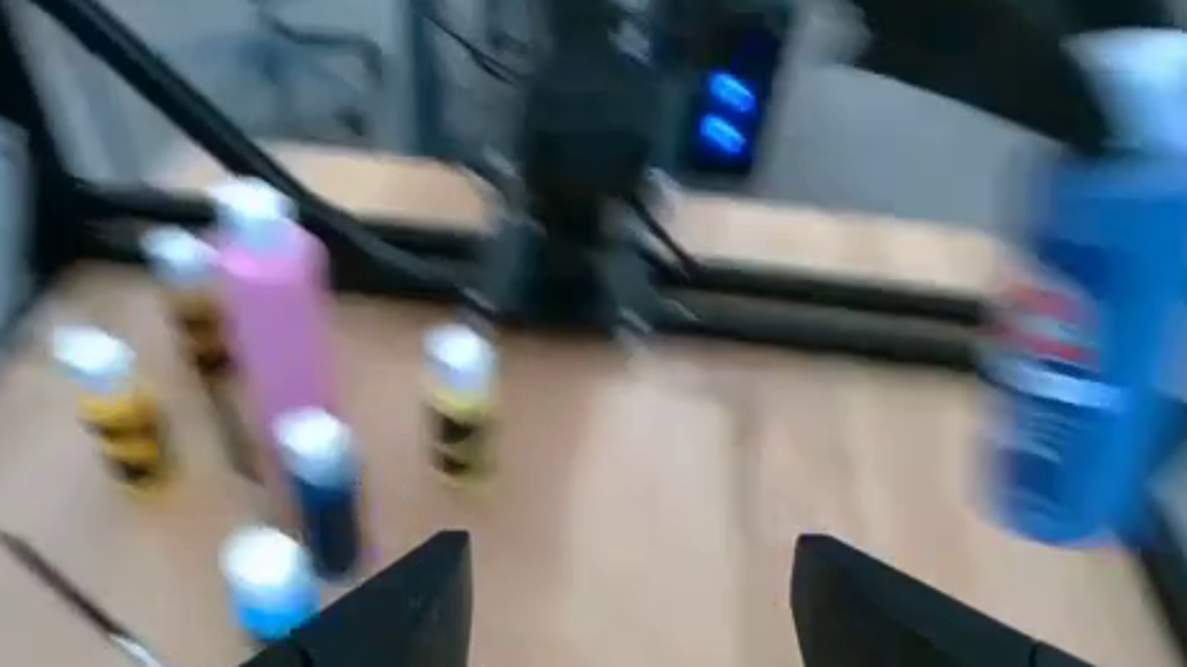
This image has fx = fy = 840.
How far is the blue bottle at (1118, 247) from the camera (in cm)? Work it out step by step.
True span ≈ 14.1 cm
Edges: (1041, 539), (1176, 31)
Span in pixels = √((1176 - 1041)² + (539 - 31)²) = 526 px
Depth = focal length · true span / span in pixels = 840 · 14.1 / 526 = 22.5 cm
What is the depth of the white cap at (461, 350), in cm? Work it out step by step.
True span ≈ 3.5 cm
Edges: (461, 324), (461, 391)
Span in pixels = 391 - 324 = 67 px
Depth = focal length · true span / span in pixels = 840 · 3.5 / 67 = 43.9 cm
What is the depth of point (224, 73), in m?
2.557
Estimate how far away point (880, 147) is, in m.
2.575
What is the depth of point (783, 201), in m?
2.324
